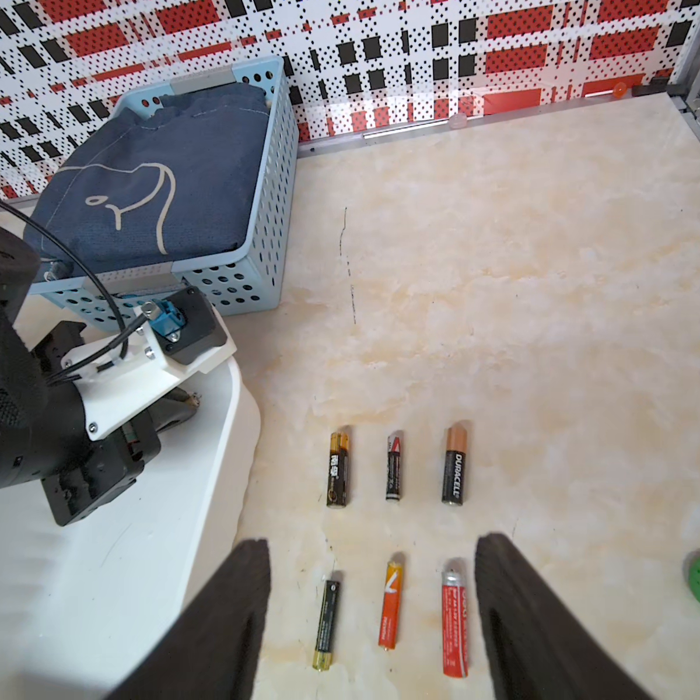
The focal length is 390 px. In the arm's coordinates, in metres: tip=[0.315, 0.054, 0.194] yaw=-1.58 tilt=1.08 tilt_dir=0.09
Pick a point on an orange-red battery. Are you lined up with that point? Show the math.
Orange-red battery: at (392, 591)
Spot straight below the gripper: (422, 610)
Gap right in the image ≈ -0.017 m
Gap up in the image ≈ 0.009 m
Image right, in the arm's axes = (cos(yaw), sin(yaw)) = (cos(-1.58), sin(-1.58)) = (-0.009, -1.000)
Image up, in the arm's axes = (-sin(yaw), cos(yaw)) = (1.000, -0.009)
Move = gap right × image right + gap up × image up = -0.017 × (-0.009, -1.000) + 0.009 × (1.000, -0.009) = (0.009, 0.017) m
Target = tip + move = (0.315, 0.054) + (0.009, 0.017) = (0.324, 0.071) m
Length of the move = √(0.009² + 0.017²) = 0.019 m
Lined up (within 0.02 m)? 0.019 < 0.02, so yes
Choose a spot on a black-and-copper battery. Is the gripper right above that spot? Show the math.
Black-and-copper battery: at (338, 445)
Spot straight below the gripper: (422, 610)
Gap right in the image ≈ -0.055 m
Gap up in the image ≈ 0.095 m
Image right, in the arm's axes = (cos(yaw), sin(yaw)) = (cos(-1.58), sin(-1.58)) = (-0.009, -1.000)
Image up, in the arm's axes = (-sin(yaw), cos(yaw)) = (1.000, -0.009)
Move = gap right × image right + gap up × image up = -0.055 × (-0.009, -1.000) + 0.095 × (1.000, -0.009) = (0.095, 0.054) m
Target = tip + move = (0.315, 0.054) + (0.095, 0.054) = (0.410, 0.108) m
Length of the move = √(0.095² + 0.054²) = 0.109 m
Lined up (within 0.02 m)? 0.109 ≥ 0.02, so no
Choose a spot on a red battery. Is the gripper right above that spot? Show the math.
Red battery: at (454, 616)
Spot straight below the gripper: (422, 610)
Gap right in the image ≈ 0.019 m
Gap up in the image ≈ -0.003 m
Image right, in the arm's axes = (cos(yaw), sin(yaw)) = (cos(-1.58), sin(-1.58)) = (-0.009, -1.000)
Image up, in the arm's axes = (-sin(yaw), cos(yaw)) = (1.000, -0.009)
Move = gap right × image right + gap up × image up = 0.019 × (-0.009, -1.000) + (-0.003) × (1.000, -0.009) = (-0.003, -0.019) m
Target = tip + move = (0.315, 0.054) + (-0.003, -0.019) = (0.312, 0.035) m
Length of the move = √((-0.003)² + (-0.019)²) = 0.019 m
Lined up (within 0.02 m)? 0.019 < 0.02, so yes
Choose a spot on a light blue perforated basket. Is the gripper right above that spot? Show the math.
Light blue perforated basket: at (237, 275)
Spot straight below the gripper: (422, 610)
Gap right in the image ≈ -0.139 m
Gap up in the image ≈ 0.224 m
Image right, in the arm's axes = (cos(yaw), sin(yaw)) = (cos(-1.58), sin(-1.58)) = (-0.009, -1.000)
Image up, in the arm's axes = (-sin(yaw), cos(yaw)) = (1.000, -0.009)
Move = gap right × image right + gap up × image up = -0.139 × (-0.009, -1.000) + 0.224 × (1.000, -0.009) = (0.225, 0.137) m
Target = tip + move = (0.315, 0.054) + (0.225, 0.137) = (0.540, 0.191) m
Length of the move = √(0.225² + 0.137²) = 0.263 m
Lined up (within 0.02 m)? 0.263 ≥ 0.02, so no
